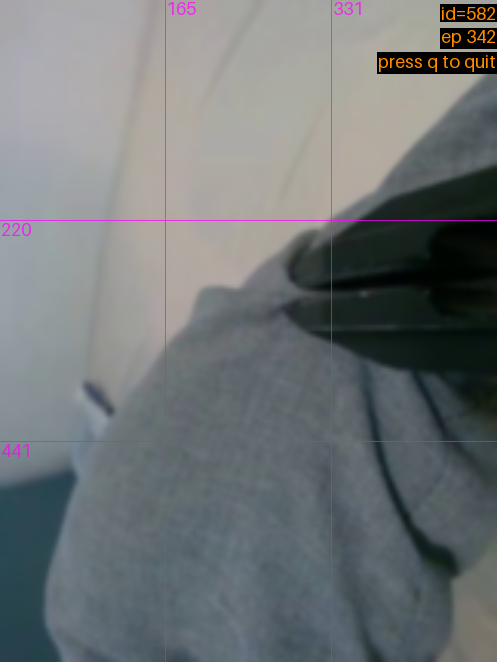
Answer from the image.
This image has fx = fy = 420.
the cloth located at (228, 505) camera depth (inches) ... 4.2
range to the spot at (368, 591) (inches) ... 3.7
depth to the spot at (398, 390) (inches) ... 3.8
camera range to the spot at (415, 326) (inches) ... 2.7
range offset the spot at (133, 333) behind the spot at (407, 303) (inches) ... 30.4
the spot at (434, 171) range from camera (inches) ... 3.6
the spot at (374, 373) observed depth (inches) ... 3.9
